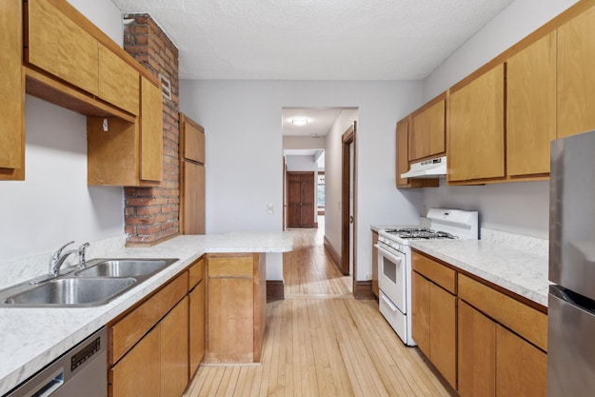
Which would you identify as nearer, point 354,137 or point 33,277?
point 33,277

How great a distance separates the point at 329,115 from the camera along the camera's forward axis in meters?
5.06

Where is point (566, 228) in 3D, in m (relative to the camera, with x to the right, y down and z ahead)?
(0.83, 0.09, 0.90)

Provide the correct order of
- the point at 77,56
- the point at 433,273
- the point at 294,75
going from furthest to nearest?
the point at 294,75 → the point at 433,273 → the point at 77,56

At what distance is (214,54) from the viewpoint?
2908 millimetres

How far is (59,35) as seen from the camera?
1.25 metres

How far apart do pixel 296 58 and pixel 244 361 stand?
2.82 m

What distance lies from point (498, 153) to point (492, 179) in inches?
7.0

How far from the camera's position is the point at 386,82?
11.7 feet

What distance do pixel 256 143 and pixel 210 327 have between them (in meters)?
2.13

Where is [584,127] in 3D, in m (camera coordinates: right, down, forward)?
(1.27, -0.32, 1.29)

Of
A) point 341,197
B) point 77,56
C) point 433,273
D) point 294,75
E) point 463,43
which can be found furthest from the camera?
point 341,197

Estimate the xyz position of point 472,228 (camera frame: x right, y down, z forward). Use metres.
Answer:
(1.48, 0.26, 2.46)

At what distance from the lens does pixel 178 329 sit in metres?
1.68

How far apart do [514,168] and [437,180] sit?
1.42m

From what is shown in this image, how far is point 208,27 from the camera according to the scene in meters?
2.45

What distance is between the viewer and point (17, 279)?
136cm

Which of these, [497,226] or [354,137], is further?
[354,137]

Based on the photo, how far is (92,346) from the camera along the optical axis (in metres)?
0.99

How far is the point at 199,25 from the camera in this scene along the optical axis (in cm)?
242

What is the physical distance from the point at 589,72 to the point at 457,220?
1.55 meters

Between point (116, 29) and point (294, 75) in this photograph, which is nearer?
point (116, 29)

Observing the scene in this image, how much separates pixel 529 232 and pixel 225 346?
90.6 inches
